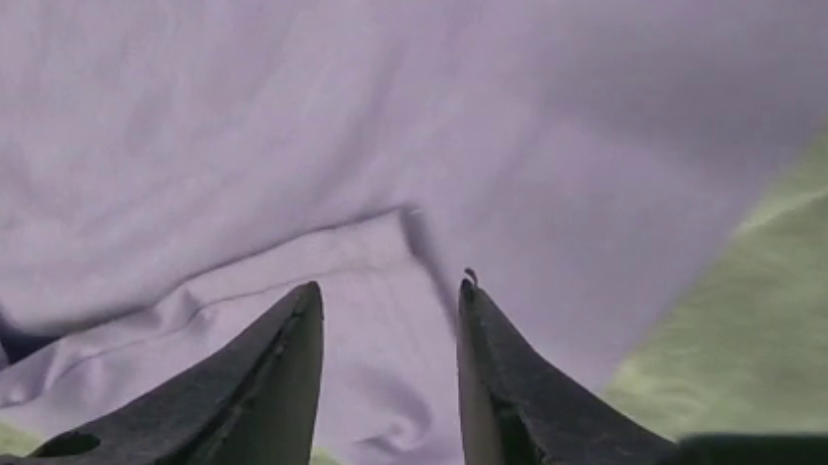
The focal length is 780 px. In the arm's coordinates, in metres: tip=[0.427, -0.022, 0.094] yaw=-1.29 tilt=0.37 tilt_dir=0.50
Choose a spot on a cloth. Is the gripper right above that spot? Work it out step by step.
Cloth: pixel (133, 12)
Where the gripper would land: (423, 129)
Gap right in the picture ≈ -0.079 m
Gap up in the picture ≈ 0.032 m
Picture right, in the arm's axes = (cos(yaw), sin(yaw)) = (cos(-1.29), sin(-1.29)) = (0.277, -0.961)
Picture up, in the arm's axes = (-sin(yaw), cos(yaw)) = (0.961, 0.277)
Move = gap right × picture right + gap up × picture up = -0.079 × (0.277, -0.961) + 0.032 × (0.961, 0.277) = (0.009, 0.085) m
Goal = tip + move = (0.427, -0.022) + (0.009, 0.085) = (0.436, 0.063) m
Distance to move = √(0.009² + 0.085²) = 0.085 m
Lined up (within 0.02 m)? 0.085 ≥ 0.02, so no
